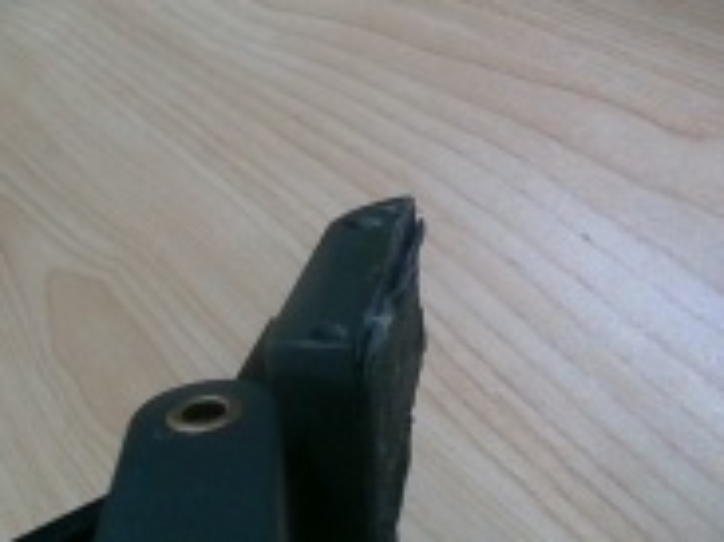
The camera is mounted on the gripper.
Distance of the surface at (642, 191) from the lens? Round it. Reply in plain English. The surface at (642, 191) lies at roughly 18 cm from the camera.
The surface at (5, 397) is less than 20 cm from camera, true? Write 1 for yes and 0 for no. 0
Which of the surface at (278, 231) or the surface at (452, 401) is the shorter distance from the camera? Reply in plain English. From the camera's viewpoint, the closer of the surface at (278, 231) and the surface at (452, 401) is the surface at (452, 401).
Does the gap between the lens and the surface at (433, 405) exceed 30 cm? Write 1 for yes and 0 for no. 0
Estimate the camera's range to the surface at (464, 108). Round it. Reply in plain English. Relative to the camera, the surface at (464, 108) sits at a depth of 22 cm.
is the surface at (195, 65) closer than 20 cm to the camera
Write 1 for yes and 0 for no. 0
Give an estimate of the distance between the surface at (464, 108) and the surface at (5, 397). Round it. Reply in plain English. Measured point to point, the surface at (464, 108) and the surface at (5, 397) are 15 cm apart.
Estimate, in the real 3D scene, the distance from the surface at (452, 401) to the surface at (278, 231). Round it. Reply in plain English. The straight-line distance between the surface at (452, 401) and the surface at (278, 231) is 8 cm.
